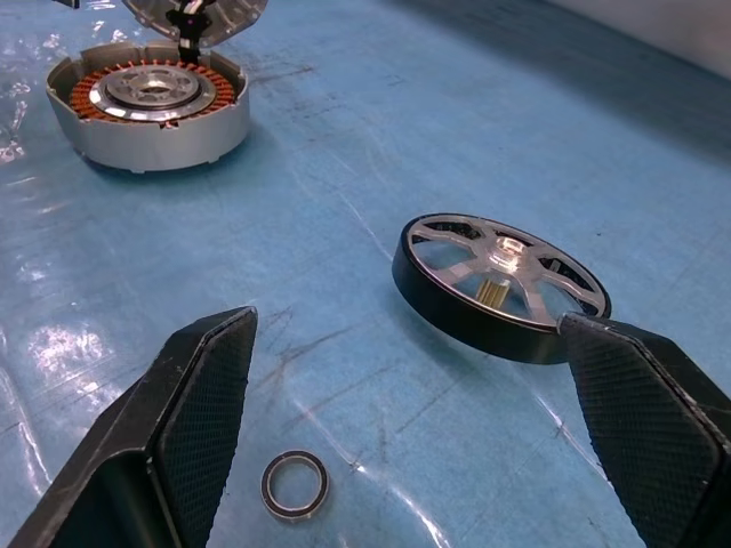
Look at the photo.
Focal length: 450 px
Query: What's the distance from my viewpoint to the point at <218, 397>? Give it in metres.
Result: It's roughly 0.078 m from the lens.
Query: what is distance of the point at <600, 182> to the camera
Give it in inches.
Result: It's 11.2 in away.
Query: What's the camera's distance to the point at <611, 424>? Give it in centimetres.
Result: Approximately 8.2 cm.
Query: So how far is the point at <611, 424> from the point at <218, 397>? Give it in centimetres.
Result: Around 7.1 cm.
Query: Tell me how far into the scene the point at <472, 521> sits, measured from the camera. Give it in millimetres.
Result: I'd say 140 mm.
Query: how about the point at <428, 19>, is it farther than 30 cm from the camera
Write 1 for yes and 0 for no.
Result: 1
